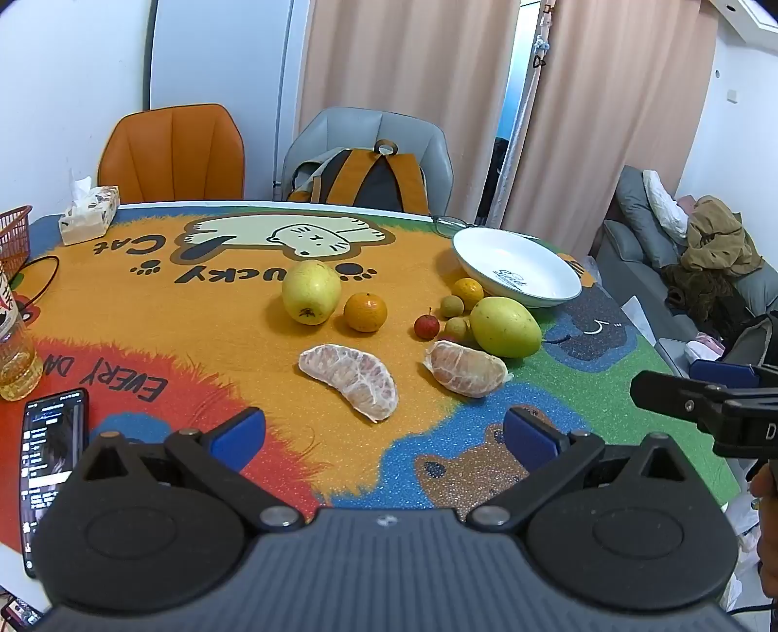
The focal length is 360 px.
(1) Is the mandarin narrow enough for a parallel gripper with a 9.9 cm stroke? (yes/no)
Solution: yes
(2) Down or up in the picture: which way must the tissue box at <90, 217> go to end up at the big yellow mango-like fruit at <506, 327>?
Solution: down
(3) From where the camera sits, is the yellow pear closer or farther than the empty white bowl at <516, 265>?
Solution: closer
